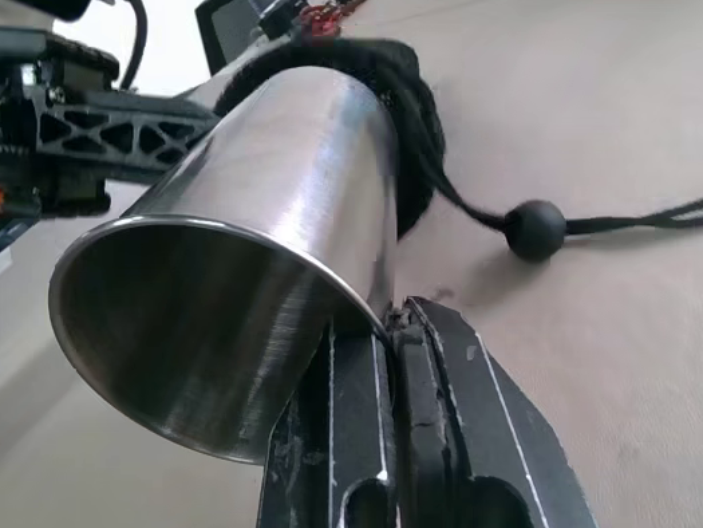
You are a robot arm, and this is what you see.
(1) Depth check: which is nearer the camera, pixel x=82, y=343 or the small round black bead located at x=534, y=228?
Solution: Of pixel x=82, y=343 and the small round black bead located at x=534, y=228, the one in front from the camera's view is pixel x=82, y=343.
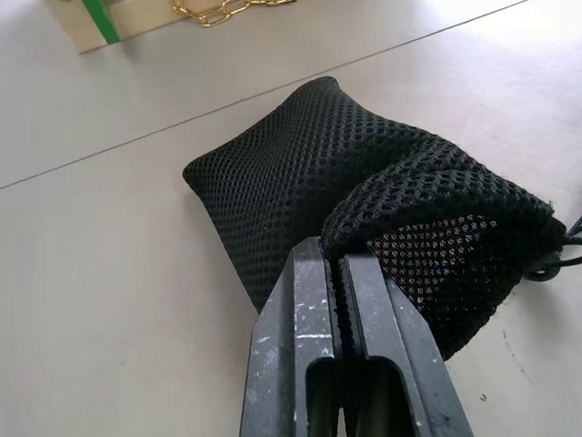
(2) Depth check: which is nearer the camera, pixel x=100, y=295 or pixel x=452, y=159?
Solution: Of pixel x=100, y=295 and pixel x=452, y=159, the one in front from the camera's view is pixel x=452, y=159.
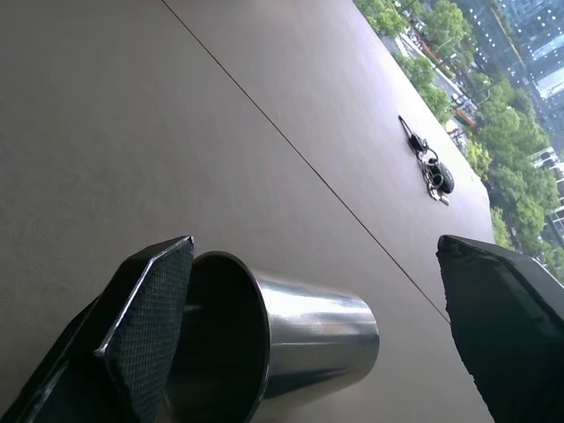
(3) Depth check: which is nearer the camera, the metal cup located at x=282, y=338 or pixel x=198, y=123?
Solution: Of the metal cup located at x=282, y=338 and pixel x=198, y=123, the one in front from the camera's view is the metal cup located at x=282, y=338.
